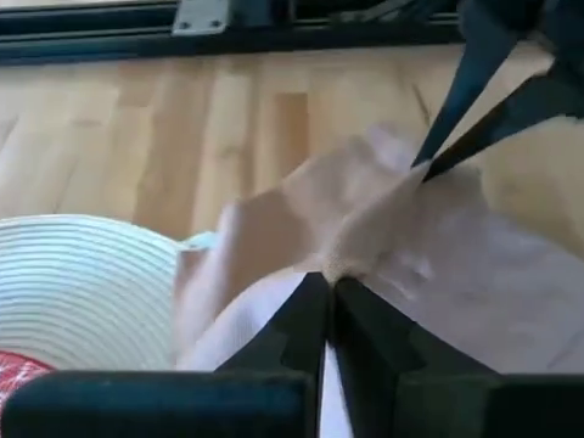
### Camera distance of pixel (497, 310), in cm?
23.6 centimeters

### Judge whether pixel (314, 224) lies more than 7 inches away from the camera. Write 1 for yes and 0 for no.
1

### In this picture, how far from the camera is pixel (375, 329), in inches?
2.8 inches

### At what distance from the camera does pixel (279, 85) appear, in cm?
36.8 centimeters

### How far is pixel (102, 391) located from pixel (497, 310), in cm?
25.0 centimeters

